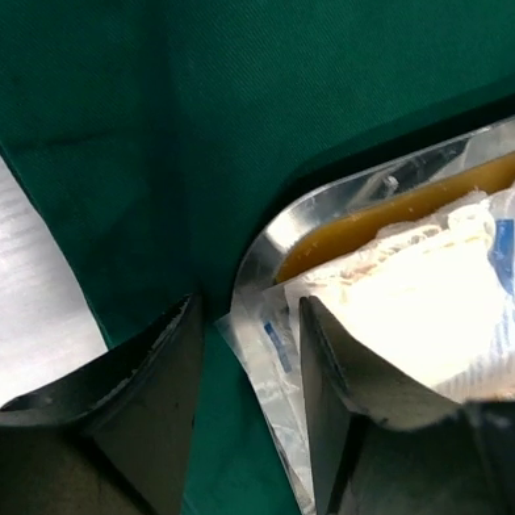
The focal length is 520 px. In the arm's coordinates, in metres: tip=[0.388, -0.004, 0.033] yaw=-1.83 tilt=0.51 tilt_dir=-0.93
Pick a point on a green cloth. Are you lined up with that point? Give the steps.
Green cloth: pixel (158, 75)
Where the gripper would land: (251, 301)
Gap right in the image ≈ -0.019 m
Gap up in the image ≈ 0.064 m
Image right, in the arm's axes = (cos(yaw), sin(yaw)) = (cos(-1.83), sin(-1.83)) = (-0.256, -0.967)
Image up, in the arm's axes = (-sin(yaw), cos(yaw)) = (0.967, -0.256)
Move = gap right × image right + gap up × image up = -0.019 × (-0.256, -0.967) + 0.064 × (0.967, -0.256) = (0.067, 0.002) m
Goal = tip + move = (0.388, -0.004) + (0.067, 0.002) = (0.455, -0.002) m
Distance to move = √(0.067² + 0.002²) = 0.067 m
Lined up (within 0.02 m)? 0.067 ≥ 0.02, so no
